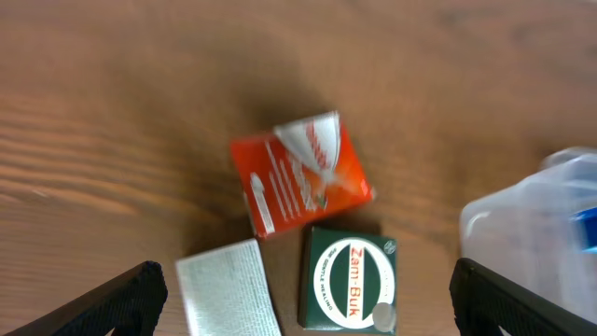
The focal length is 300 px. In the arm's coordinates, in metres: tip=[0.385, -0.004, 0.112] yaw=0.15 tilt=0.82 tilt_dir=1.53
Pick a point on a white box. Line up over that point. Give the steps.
White box: pixel (229, 289)
Where the gripper would land: (268, 276)
Gap right in the picture ≈ -0.022 m
Gap up in the picture ≈ -0.007 m
Picture right, in the arm's axes = (cos(yaw), sin(yaw)) = (cos(0.15), sin(0.15)) = (0.989, 0.149)
Picture up, in the arm's axes = (-sin(yaw), cos(yaw)) = (-0.149, 0.989)
Move = gap right * picture right + gap up * picture up = -0.022 * (0.989, 0.149) + (-0.007) * (-0.149, 0.989) = (-0.021, -0.010) m
Target = tip + move = (0.385, -0.004) + (-0.021, -0.010) = (0.364, -0.014) m
Length of the move = sqrt((-0.021)^2 + (-0.010)^2) = 0.023 m
Already lined up (within 0.02 m)? 0.023 >= 0.02, so no
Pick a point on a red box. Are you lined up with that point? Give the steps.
Red box: pixel (304, 173)
Where the gripper would land: (268, 276)
Gap right in the picture ≈ 0.021 m
Gap up in the picture ≈ 0.068 m
Picture right, in the arm's axes = (cos(yaw), sin(yaw)) = (cos(0.15), sin(0.15)) = (0.989, 0.149)
Picture up, in the arm's axes = (-sin(yaw), cos(yaw)) = (-0.149, 0.989)
Move = gap right * picture right + gap up * picture up = 0.021 * (0.989, 0.149) + 0.068 * (-0.149, 0.989) = (0.011, 0.070) m
Target = tip + move = (0.385, -0.004) + (0.011, 0.070) = (0.396, 0.066) m
Length of the move = sqrt(0.011^2 + 0.070^2) = 0.071 m
Lined up (within 0.02 m)? 0.071 >= 0.02, so no
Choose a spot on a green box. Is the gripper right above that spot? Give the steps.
Green box: pixel (350, 279)
Where the gripper would land: (268, 276)
Gap right in the picture ≈ 0.054 m
Gap up in the picture ≈ -0.001 m
Picture right, in the arm's axes = (cos(yaw), sin(yaw)) = (cos(0.15), sin(0.15)) = (0.989, 0.149)
Picture up, in the arm's axes = (-sin(yaw), cos(yaw)) = (-0.149, 0.989)
Move = gap right * picture right + gap up * picture up = 0.054 * (0.989, 0.149) + (-0.001) * (-0.149, 0.989) = (0.054, 0.007) m
Target = tip + move = (0.385, -0.004) + (0.054, 0.007) = (0.439, 0.003) m
Length of the move = sqrt(0.054^2 + 0.007^2) = 0.054 m
Lined up (within 0.02 m)? 0.054 >= 0.02, so no
